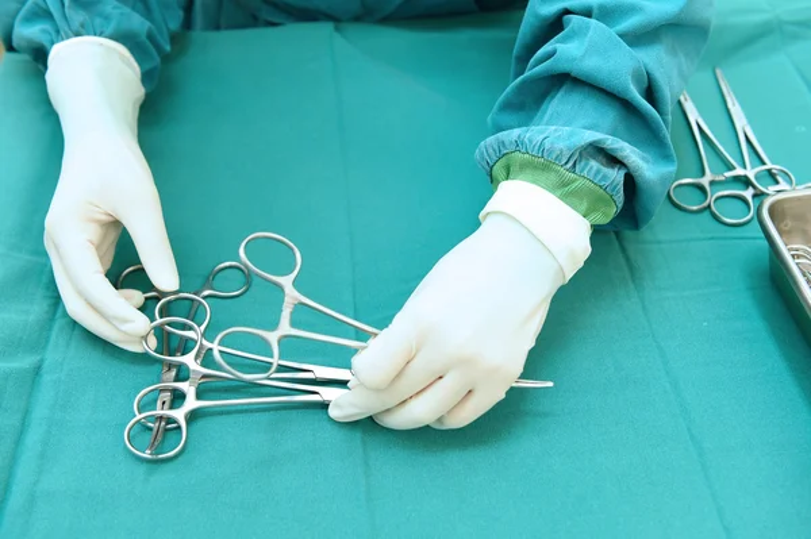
Q1. width of the scissors ring handle at x=237, y=370?
A1. 0.031 m

Q2. What would the green elastic cuff at x=557, y=184 measure tip to tip?
A2. 0.079 m

Q3. I want to know how far the white latex glove at x=102, y=189 is from the green elastic cuff at x=557, y=184.
A3. 0.290 m

